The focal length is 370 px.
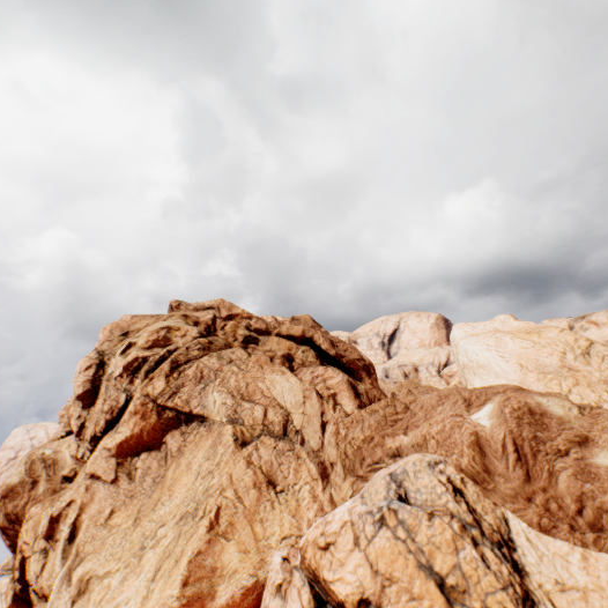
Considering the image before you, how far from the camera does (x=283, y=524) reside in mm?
23832

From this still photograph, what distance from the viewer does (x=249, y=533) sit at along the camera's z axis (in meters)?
23.1

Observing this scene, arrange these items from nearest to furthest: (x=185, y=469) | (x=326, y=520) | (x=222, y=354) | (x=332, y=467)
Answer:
(x=326, y=520) → (x=185, y=469) → (x=332, y=467) → (x=222, y=354)

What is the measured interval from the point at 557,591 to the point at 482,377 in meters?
17.7

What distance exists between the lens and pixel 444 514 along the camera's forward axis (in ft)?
63.6

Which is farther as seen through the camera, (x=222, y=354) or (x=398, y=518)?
(x=222, y=354)

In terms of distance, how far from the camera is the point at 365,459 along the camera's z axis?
91.3ft

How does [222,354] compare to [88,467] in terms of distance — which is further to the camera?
[222,354]

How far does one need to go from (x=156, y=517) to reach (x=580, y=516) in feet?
79.6

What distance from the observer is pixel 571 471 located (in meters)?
20.3

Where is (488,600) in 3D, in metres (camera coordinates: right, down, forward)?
(8.28, 13.31, 16.97)

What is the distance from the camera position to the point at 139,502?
25567 mm

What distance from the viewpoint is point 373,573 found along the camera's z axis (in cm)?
1834

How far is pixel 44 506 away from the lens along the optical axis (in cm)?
2931

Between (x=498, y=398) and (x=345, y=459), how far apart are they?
12.3 metres

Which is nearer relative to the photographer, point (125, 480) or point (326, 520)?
point (326, 520)

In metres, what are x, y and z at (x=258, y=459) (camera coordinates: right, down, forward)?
(-3.11, 10.78, 26.24)

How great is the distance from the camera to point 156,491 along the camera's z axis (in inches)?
1022

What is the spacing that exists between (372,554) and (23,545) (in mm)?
25095

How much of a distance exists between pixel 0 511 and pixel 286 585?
34.7 metres

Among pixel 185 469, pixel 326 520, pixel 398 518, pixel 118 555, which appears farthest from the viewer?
pixel 185 469

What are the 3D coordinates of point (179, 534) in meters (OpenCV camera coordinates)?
(-7.27, 13.59, 22.74)

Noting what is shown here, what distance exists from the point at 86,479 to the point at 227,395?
34.1 ft
